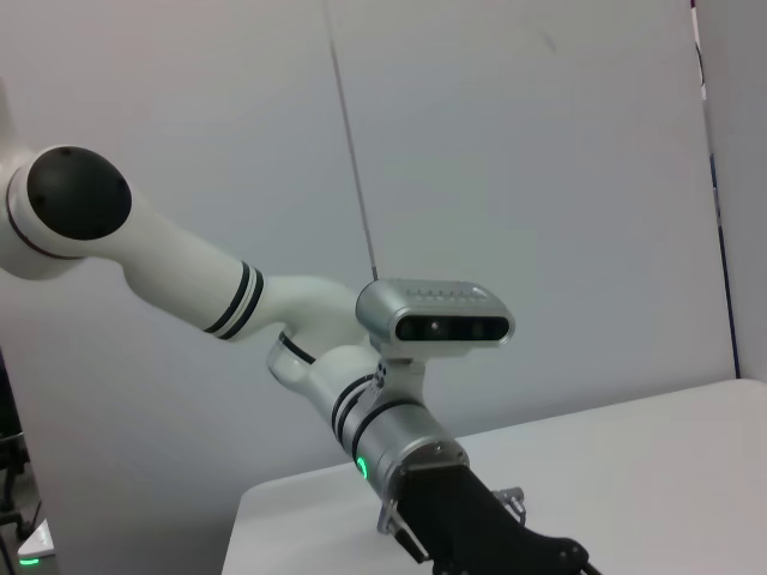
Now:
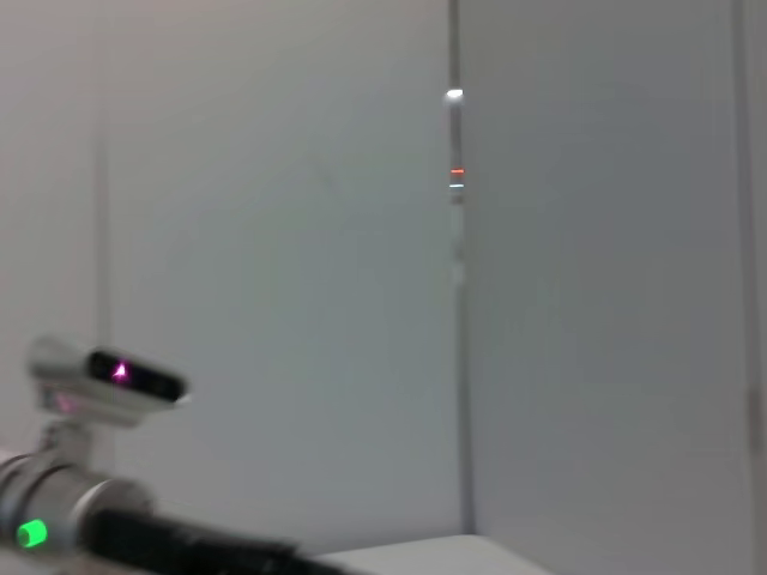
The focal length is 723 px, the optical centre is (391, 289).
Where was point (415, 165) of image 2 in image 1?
[644, 0]
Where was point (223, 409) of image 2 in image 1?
[489, 288]
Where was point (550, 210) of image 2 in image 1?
out of view
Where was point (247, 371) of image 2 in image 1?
[504, 251]
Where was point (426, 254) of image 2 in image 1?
[670, 95]
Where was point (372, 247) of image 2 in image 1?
[609, 101]
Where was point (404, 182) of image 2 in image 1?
[634, 22]
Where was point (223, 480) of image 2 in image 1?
[501, 351]
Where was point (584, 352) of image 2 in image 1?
out of view
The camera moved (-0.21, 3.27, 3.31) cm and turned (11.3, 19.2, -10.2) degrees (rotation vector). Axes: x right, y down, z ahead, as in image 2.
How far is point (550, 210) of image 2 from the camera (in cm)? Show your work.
In image 1: out of view, so can't triangulate
Depth by eye ≈ 84.3 cm
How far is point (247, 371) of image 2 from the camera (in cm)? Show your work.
In image 1: (504, 251)
Lens distortion: small
Without the rotation = (504, 251) rotated by (-11.3, -19.2, 10.2) degrees = (252, 394)
Parallax in y = 394 - 371 = 23 px
Pixels from centre = 394 - 289 = 105 px
Depth = (focal length * move down - pixels from centre * move ahead) / parallax = (723 * 3.27 - 105 * 3.31) / 23 = (2364.21 - 347.55) / 23 = 2016.66 / 23 = 87.7 cm
